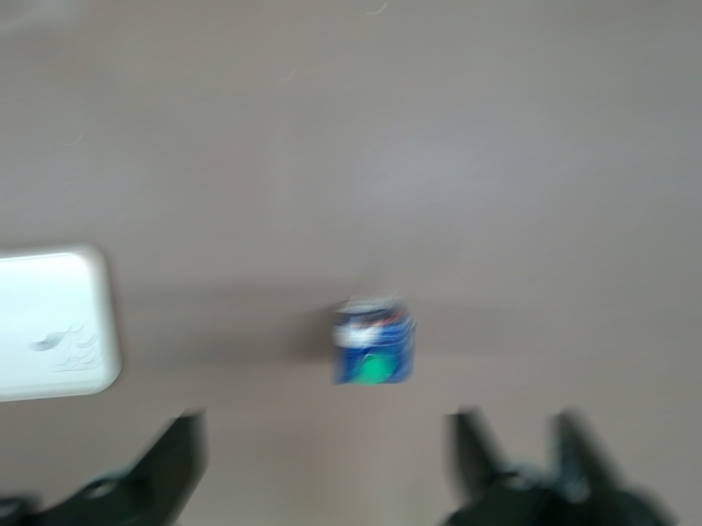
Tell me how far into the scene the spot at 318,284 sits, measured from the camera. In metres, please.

Roughly 0.631 m

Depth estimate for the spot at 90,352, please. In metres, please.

Roughly 0.646 m

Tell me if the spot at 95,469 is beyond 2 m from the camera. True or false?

False

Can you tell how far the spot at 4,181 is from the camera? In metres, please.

Roughly 0.625 m

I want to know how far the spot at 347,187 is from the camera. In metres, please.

Roughly 0.614 m

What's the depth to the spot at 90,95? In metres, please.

Roughly 0.608 m

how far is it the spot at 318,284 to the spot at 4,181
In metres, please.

Roughly 0.491 m

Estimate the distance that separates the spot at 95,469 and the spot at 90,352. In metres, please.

Roughly 0.199 m

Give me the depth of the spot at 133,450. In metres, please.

Roughly 0.672 m

